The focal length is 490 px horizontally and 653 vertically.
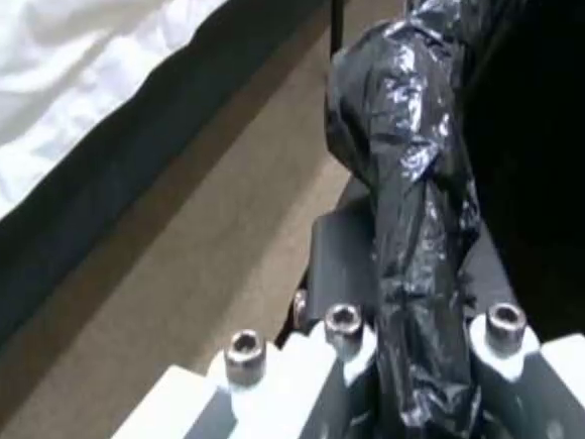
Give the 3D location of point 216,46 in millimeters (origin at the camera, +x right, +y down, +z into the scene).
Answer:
(-78, -135, 520)

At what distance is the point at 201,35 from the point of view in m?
0.487

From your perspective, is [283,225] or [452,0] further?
[283,225]

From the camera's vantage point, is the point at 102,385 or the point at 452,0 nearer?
the point at 452,0

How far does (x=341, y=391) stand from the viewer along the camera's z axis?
0.285 ft

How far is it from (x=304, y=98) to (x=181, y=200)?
31.6 centimetres

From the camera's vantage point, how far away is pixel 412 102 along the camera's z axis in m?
0.104

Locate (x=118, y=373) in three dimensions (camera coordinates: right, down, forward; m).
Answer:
(-0.202, 0.136, 0.605)

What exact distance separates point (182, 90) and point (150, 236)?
0.299 metres

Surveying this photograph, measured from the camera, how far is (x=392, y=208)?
0.095 m

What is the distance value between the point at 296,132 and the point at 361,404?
0.836m

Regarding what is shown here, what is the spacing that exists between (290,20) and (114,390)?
42.2 cm

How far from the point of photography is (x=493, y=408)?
0.084 meters

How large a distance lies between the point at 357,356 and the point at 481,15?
0.254 feet

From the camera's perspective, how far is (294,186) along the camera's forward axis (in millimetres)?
821

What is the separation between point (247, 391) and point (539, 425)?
49mm

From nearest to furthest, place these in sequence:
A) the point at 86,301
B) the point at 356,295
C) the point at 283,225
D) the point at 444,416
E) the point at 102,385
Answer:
1. the point at 444,416
2. the point at 356,295
3. the point at 102,385
4. the point at 86,301
5. the point at 283,225

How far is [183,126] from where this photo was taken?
504 millimetres

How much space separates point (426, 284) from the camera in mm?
87

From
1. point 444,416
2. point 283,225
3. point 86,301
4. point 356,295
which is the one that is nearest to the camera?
point 444,416

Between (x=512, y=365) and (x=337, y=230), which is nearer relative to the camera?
(x=512, y=365)

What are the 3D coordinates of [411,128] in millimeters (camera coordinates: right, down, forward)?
(25, -14, 101)

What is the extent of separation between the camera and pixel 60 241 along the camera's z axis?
15.35 inches
